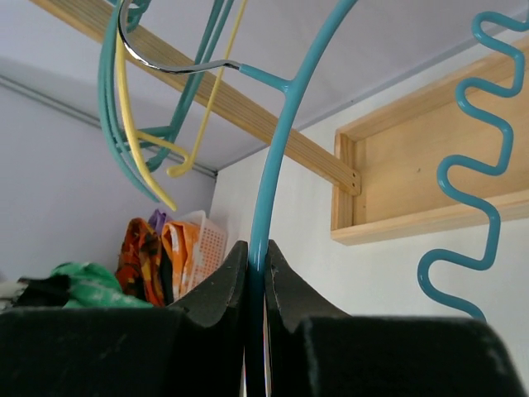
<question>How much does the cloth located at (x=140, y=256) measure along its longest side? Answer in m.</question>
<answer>0.208 m.</answer>
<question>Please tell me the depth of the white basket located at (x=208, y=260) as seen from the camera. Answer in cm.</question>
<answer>88.3 cm.</answer>
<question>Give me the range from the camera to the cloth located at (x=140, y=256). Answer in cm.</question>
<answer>78.2 cm.</answer>
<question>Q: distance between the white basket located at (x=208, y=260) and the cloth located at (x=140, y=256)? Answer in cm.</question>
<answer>18.1 cm.</answer>
